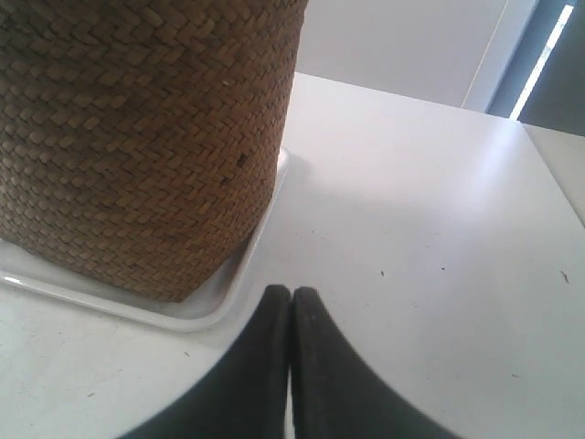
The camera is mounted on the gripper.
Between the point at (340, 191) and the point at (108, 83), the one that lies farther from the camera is the point at (340, 191).
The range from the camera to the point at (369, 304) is 340mm.
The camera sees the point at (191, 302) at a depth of 314mm.
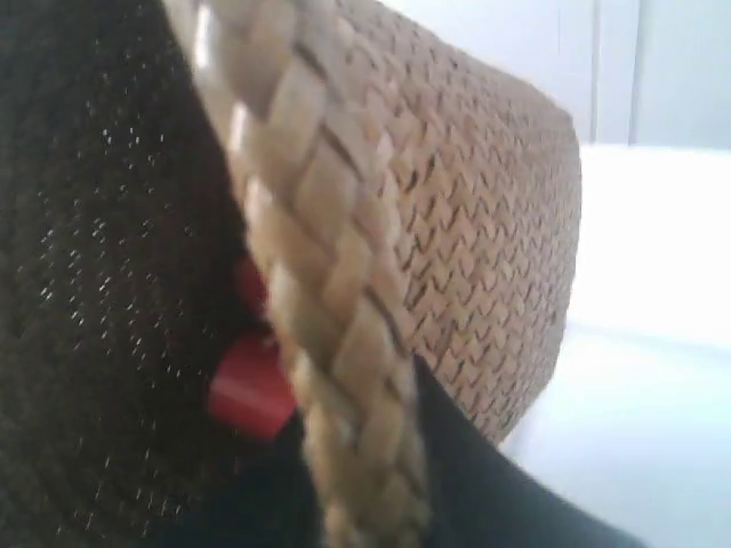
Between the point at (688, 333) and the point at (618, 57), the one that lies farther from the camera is the point at (618, 57).
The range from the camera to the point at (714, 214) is 527mm.
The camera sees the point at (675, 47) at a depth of 593mm.
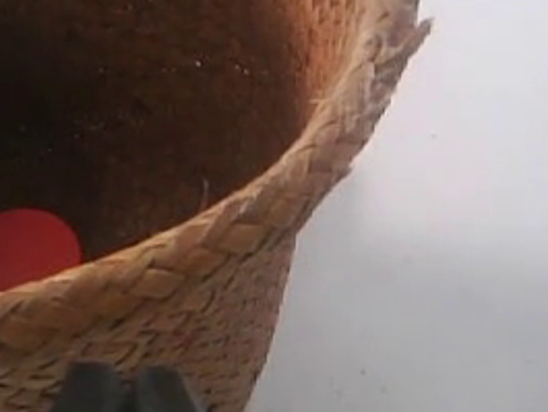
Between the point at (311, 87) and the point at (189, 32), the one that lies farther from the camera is the point at (189, 32).
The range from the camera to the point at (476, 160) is 535mm.
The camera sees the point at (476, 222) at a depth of 512mm.
